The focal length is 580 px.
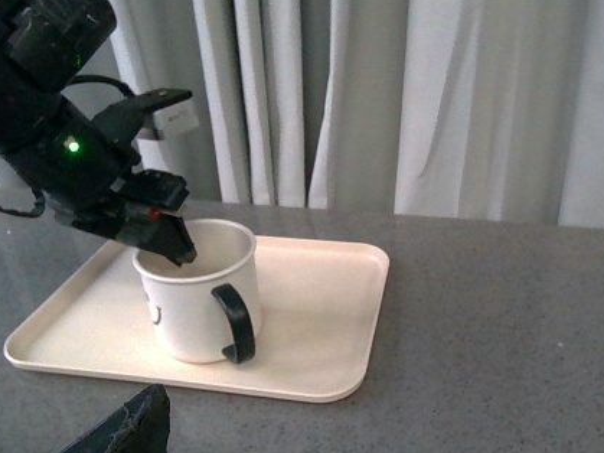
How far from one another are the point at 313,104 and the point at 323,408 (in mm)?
368

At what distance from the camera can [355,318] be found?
512 millimetres

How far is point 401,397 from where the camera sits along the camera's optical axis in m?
0.420

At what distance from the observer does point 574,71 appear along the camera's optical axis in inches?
22.33

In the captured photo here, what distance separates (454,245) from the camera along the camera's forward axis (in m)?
0.618

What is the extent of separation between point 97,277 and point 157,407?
54.5cm

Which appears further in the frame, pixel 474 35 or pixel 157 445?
pixel 474 35

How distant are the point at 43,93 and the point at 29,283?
0.298 metres

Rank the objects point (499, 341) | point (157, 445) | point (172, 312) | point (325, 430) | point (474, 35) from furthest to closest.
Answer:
point (474, 35)
point (499, 341)
point (172, 312)
point (325, 430)
point (157, 445)

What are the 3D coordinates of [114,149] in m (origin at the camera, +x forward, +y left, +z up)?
(0.405, 0.125, 0.051)

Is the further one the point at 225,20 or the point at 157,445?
the point at 225,20

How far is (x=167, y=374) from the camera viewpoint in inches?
18.26

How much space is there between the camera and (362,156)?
68.6 centimetres

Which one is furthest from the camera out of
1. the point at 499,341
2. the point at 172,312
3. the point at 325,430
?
the point at 499,341

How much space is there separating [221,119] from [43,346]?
317mm

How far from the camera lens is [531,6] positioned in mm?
541

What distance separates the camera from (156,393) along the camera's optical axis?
95 millimetres

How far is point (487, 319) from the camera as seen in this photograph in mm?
497

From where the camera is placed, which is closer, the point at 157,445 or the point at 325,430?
the point at 157,445

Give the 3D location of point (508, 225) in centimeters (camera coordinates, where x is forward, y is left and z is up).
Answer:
(65.1, -24.0, 0.1)

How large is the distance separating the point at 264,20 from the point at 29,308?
37.2 centimetres

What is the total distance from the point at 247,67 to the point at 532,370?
0.431m

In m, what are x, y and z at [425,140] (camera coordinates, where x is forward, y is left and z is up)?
(0.619, -0.134, 0.092)
